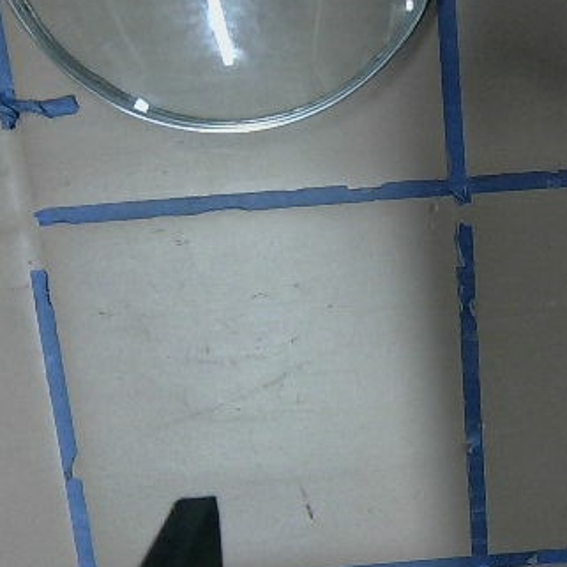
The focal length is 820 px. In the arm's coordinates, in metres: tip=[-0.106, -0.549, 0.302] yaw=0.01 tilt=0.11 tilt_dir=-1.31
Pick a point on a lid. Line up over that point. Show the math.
Lid: pixel (306, 23)
Going straight down, the gripper lands at: (408, 209)
Error right in the image: about -0.053 m
Error up in the image: about 0.102 m
Image right, in the arm's axes = (cos(yaw), sin(yaw)) = (cos(0.01), sin(0.01)) = (1.000, 0.010)
Image up, in the arm's axes = (-sin(yaw), cos(yaw)) = (-0.010, 1.000)
Move = error right * image right + error up * image up = -0.053 * (1.000, 0.010) + 0.102 * (-0.010, 1.000) = (-0.054, 0.101) m
New position = tip + move = (-0.106, -0.549) + (-0.054, 0.101) = (-0.160, -0.448) m
Distance to move = sqrt((-0.054)^2 + 0.101^2) = 0.115 m
Already lined up (within 0.02 m)? 0.115 >= 0.02, so no
